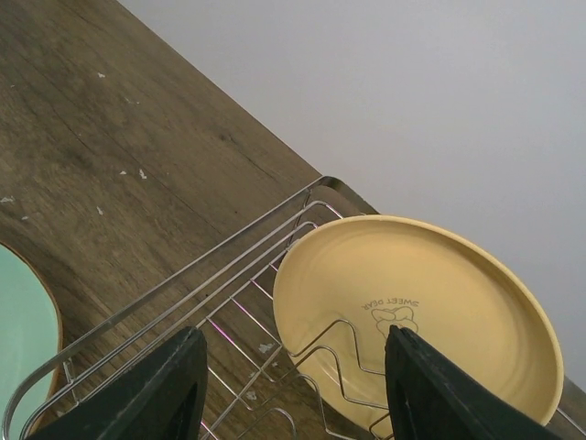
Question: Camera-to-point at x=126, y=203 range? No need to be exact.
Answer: about 37 cm

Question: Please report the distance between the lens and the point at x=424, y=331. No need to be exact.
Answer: about 26 cm

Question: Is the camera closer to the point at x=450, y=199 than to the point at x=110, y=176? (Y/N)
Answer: N

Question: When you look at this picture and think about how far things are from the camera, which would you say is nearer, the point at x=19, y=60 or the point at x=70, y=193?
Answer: the point at x=70, y=193

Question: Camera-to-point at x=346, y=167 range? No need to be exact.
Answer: about 53 cm

